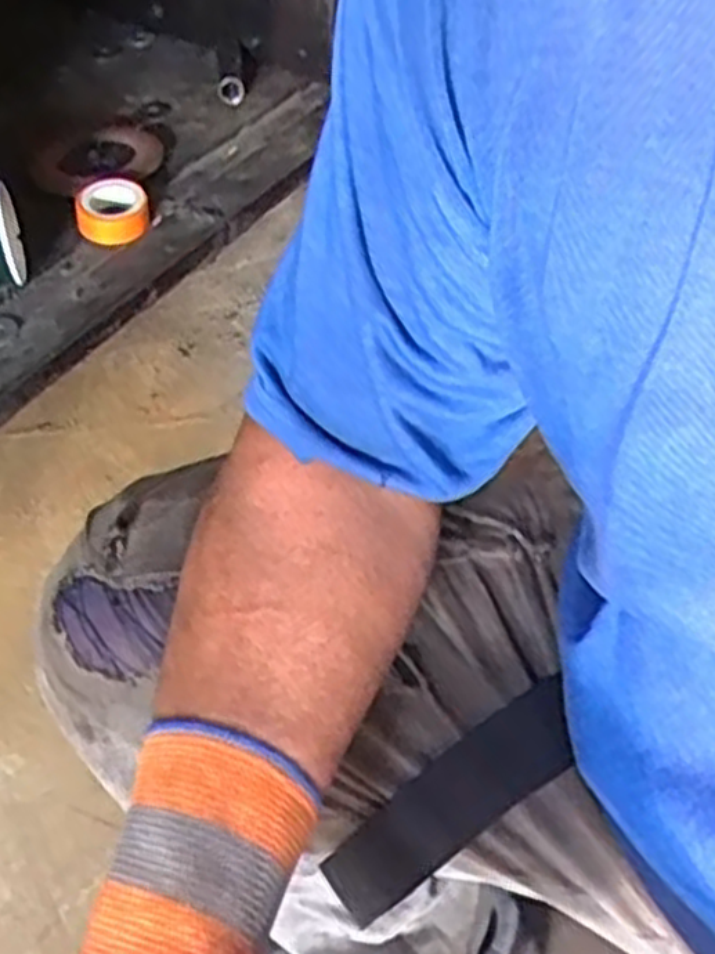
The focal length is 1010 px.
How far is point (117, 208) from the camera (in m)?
0.665
